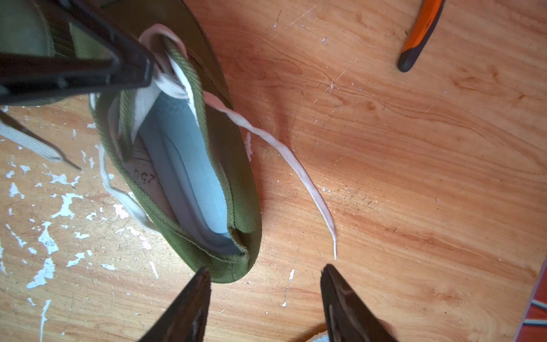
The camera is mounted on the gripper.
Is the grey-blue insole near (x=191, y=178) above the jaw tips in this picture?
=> Yes.
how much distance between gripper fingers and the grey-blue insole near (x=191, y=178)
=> I estimate 0.114 meters.
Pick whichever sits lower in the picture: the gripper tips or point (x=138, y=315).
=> Point (x=138, y=315) is lower in the picture.
